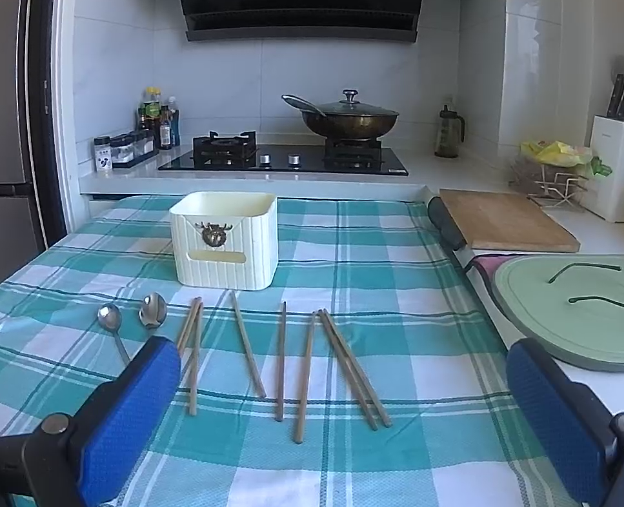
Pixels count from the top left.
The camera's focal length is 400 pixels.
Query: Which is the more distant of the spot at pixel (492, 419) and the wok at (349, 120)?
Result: The wok at (349, 120)
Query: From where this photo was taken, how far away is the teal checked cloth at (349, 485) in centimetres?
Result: Approx. 30.8 cm
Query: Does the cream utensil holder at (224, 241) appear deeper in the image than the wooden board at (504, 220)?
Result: Nope
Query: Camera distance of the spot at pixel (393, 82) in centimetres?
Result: Approx. 142.6 cm
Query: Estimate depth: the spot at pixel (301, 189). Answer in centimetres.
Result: Approx. 103.5 cm
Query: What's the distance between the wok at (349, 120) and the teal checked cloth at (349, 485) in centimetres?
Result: Approx. 101.4 cm
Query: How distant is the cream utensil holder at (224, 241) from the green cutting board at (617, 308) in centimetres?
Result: Approx. 56.6 cm
